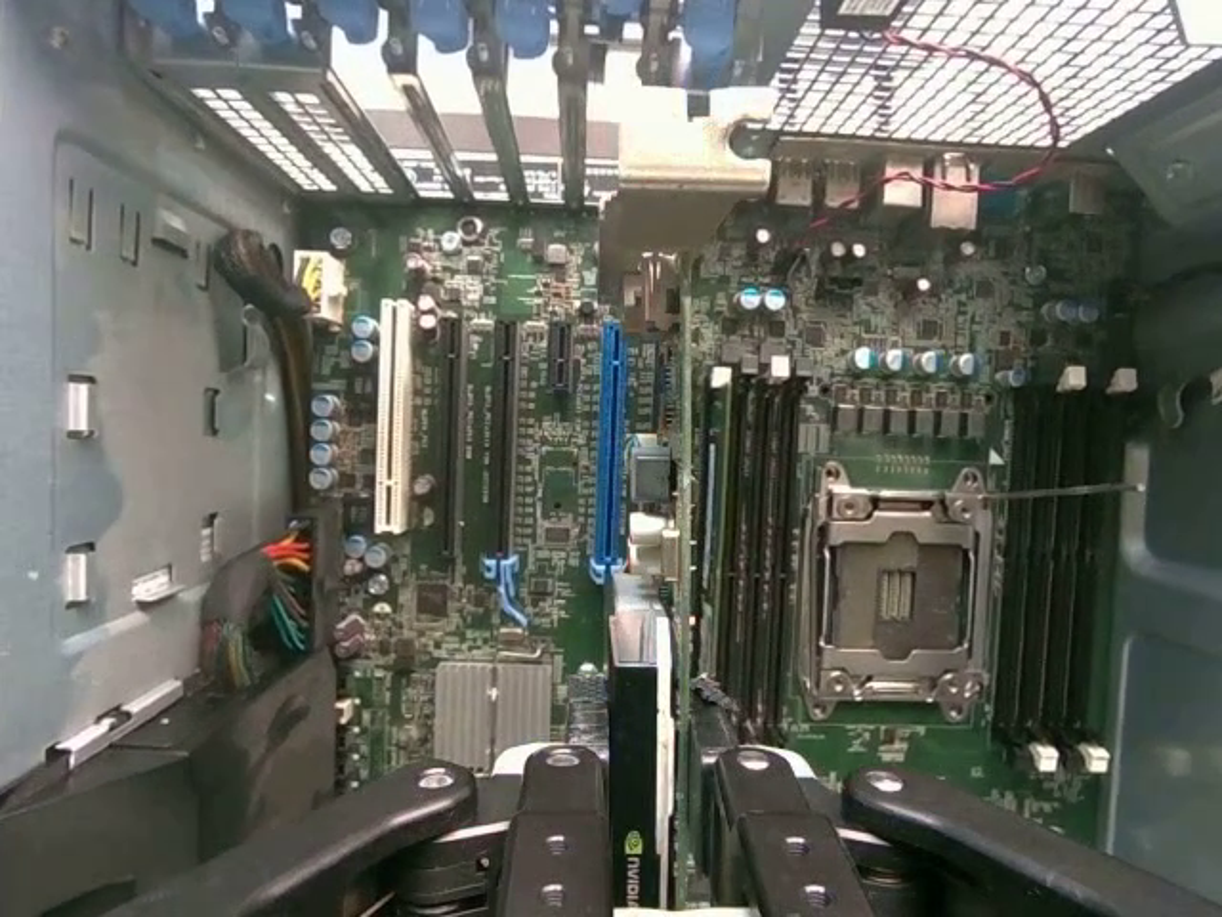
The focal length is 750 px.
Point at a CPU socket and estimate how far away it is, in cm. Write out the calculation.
Location: (892, 600)
Endpoints: (890, 699), (898, 491)
Size in pixels = sqrt((898 - 890)**2 + (699 - 491)**2) = 208 px
Physical size ~ 8.2 cm
Depth = focal length * physical size / size in pixels = 750 * 8.2 / 208 = 29.6 cm
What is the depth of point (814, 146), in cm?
26.0
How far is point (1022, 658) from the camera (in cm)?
30.0
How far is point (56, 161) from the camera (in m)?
0.157
